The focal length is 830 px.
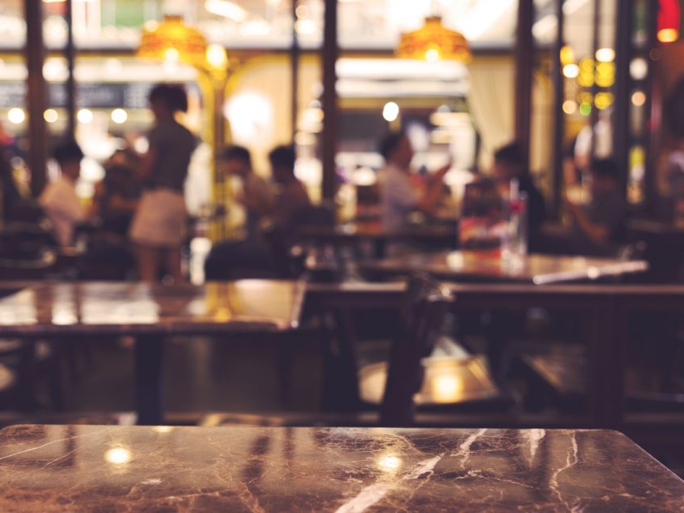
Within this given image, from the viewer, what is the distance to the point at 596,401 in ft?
8.07

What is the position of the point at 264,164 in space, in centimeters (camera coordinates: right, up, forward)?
(-106, 125, 1127)

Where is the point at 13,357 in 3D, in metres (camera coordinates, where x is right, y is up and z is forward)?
(-1.40, -0.43, 3.50)

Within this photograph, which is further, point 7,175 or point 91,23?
point 91,23

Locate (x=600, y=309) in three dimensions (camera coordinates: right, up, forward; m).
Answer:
(0.76, -0.16, 2.45)

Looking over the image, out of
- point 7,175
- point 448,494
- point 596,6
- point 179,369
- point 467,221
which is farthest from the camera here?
point 596,6

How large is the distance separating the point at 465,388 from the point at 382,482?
5.78ft

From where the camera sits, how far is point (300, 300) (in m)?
2.18

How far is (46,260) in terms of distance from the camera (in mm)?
3523

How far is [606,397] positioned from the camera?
2.45 meters

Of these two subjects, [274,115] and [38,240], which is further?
[274,115]

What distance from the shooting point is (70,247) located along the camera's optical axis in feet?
17.5

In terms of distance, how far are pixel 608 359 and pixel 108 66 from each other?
32.7ft

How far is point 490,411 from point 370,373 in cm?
49

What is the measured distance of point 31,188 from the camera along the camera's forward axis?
7040mm

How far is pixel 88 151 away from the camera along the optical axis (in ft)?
37.0

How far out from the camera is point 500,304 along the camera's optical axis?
2451 millimetres

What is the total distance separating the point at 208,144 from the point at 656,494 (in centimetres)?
1062

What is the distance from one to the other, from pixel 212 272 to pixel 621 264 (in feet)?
9.88

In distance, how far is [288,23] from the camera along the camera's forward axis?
1110 centimetres

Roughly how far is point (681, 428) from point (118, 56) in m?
9.93

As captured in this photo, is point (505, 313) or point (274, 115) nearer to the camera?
point (505, 313)

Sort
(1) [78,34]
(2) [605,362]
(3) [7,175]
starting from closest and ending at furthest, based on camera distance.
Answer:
1. (2) [605,362]
2. (3) [7,175]
3. (1) [78,34]
